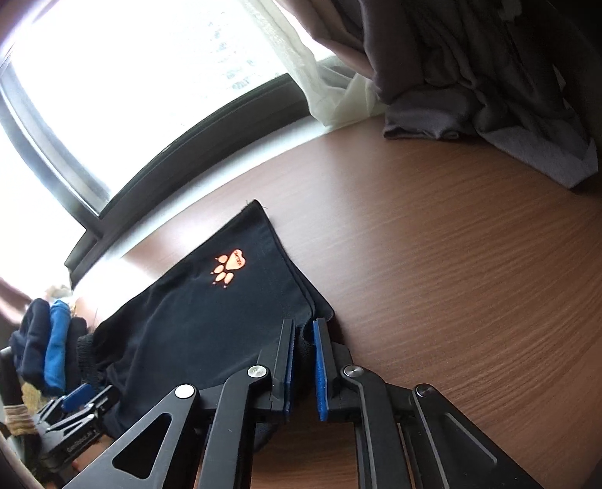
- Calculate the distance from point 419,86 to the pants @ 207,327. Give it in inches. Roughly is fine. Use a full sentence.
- The 3D distance between point 419,86 and the pants @ 207,327 comes to 14 inches.
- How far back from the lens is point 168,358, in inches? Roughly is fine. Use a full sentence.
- The estimated depth of point 168,358 from the camera is 7 inches.
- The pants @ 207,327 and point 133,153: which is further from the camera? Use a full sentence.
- Seen from the camera, of the pants @ 207,327 and point 133,153 the further one is point 133,153.
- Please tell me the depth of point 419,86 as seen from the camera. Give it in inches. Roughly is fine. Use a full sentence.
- The picture puts point 419,86 at a depth of 8 inches.
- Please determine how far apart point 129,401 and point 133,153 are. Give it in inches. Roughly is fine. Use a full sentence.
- The segment joining point 129,401 and point 133,153 has a length of 22 inches.
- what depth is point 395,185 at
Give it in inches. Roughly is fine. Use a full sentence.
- Point 395,185 has a depth from the camera of 8 inches.
